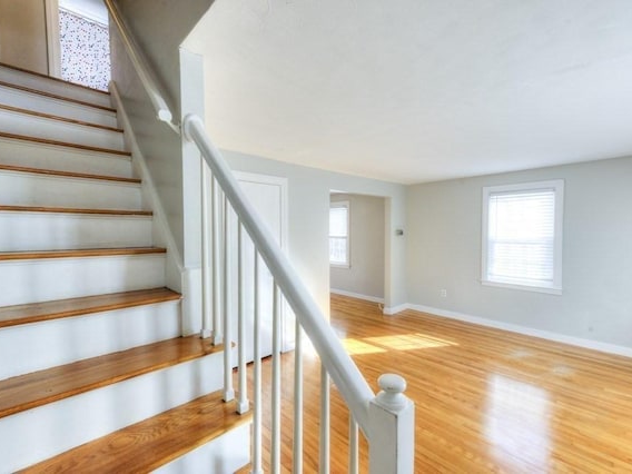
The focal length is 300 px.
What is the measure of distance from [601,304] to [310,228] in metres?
3.62

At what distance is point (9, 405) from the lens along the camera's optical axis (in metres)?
0.85

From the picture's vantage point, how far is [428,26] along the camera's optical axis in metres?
1.17

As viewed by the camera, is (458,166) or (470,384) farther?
(458,166)

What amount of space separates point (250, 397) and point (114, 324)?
5.00 feet

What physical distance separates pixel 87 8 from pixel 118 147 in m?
3.39

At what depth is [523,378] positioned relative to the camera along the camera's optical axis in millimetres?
2826

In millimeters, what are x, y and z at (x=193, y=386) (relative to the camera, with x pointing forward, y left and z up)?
(1168, 466, -571)

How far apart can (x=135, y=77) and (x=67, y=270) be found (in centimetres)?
124

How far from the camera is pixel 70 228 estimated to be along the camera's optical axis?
4.74 feet

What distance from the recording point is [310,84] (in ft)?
5.55

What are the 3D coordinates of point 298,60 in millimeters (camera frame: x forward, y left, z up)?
(1455, 79, 855)

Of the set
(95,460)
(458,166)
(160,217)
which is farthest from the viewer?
(458,166)

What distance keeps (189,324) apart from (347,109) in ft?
5.37

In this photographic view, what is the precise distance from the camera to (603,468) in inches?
69.1

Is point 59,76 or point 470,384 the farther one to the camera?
point 59,76

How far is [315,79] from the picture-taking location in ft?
5.37

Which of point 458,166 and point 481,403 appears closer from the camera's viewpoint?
point 481,403

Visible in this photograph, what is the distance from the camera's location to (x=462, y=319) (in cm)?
464

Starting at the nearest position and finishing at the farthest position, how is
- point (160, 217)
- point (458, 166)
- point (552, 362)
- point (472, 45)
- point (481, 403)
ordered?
point (472, 45) → point (160, 217) → point (481, 403) → point (552, 362) → point (458, 166)

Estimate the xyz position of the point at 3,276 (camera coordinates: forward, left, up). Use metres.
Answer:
(1.16, 1.14, -0.14)

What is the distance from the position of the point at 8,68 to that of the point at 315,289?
3.34 m

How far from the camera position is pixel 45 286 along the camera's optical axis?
123cm
